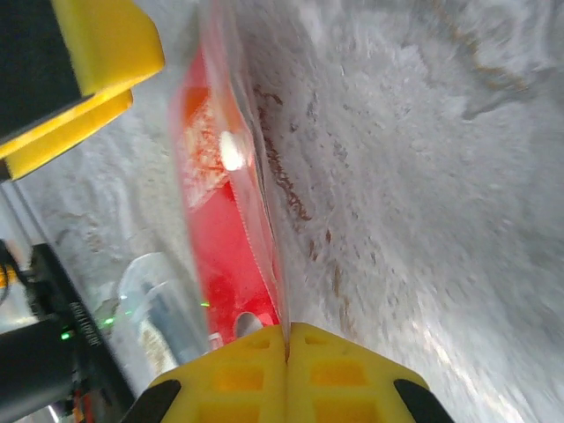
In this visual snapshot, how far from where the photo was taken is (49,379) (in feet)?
0.811

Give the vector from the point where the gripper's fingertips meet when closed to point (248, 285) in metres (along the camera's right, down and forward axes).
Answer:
(-0.017, -0.002, 0.062)

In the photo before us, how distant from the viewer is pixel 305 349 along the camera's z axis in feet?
0.249

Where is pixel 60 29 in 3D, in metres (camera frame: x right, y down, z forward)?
(-0.046, -0.038, 0.071)

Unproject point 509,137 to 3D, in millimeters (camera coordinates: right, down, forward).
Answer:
(63, -21, 96)

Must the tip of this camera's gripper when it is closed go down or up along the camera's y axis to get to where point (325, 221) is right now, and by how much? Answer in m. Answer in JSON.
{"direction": "up", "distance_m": 0.032}

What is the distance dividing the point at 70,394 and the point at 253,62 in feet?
0.924

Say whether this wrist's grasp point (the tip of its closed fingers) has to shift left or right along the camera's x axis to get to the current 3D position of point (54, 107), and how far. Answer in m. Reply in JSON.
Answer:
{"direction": "left", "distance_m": 0.049}

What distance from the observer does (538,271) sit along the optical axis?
0.095 metres

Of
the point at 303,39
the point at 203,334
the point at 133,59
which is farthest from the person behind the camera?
the point at 203,334

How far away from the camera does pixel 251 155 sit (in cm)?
13.7

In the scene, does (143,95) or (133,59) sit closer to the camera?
(133,59)

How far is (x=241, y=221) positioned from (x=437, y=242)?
0.267 ft

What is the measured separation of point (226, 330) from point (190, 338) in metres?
0.030

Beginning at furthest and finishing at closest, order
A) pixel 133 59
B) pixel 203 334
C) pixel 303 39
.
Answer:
pixel 203 334 > pixel 303 39 > pixel 133 59

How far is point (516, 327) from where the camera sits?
99 mm

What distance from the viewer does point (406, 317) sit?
0.119 m

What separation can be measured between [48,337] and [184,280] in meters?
0.153

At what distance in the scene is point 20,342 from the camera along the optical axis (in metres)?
0.247

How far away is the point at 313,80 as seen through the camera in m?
0.131

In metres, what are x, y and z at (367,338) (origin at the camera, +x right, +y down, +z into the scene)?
(0.032, 0.048, 0.129)

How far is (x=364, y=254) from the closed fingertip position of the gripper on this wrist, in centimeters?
4.8

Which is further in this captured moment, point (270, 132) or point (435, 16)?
point (270, 132)

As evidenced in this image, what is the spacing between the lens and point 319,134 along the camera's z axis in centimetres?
13.2

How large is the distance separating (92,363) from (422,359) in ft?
0.825

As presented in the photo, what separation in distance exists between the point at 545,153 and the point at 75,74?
4.61 inches

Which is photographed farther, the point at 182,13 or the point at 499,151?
the point at 182,13
